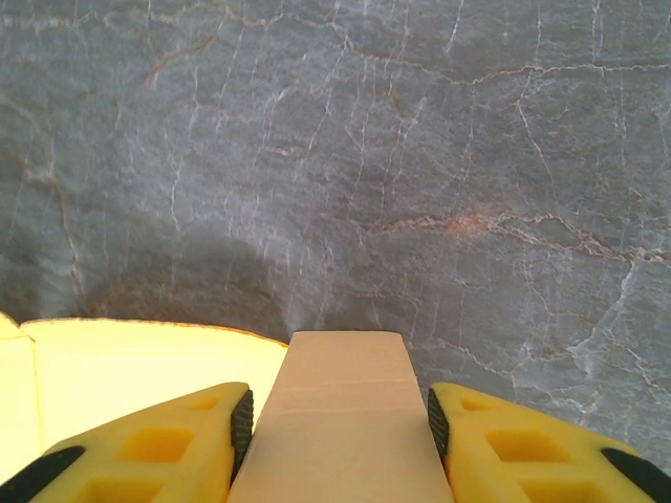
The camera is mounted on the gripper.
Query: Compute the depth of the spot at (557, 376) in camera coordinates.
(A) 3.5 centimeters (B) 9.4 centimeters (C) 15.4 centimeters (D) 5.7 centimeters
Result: C
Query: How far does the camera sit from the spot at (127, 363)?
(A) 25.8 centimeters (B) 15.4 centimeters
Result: B
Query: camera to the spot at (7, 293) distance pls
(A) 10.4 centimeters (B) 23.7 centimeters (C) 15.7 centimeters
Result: C
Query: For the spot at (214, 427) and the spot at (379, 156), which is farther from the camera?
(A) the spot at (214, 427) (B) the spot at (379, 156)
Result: B
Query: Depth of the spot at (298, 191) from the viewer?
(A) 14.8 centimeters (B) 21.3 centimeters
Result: A
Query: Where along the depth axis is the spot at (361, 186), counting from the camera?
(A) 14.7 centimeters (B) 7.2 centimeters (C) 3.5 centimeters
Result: A
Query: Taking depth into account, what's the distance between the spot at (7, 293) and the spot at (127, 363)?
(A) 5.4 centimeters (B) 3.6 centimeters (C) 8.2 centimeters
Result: A
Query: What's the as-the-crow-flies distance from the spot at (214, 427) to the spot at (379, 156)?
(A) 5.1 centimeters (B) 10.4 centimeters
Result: B
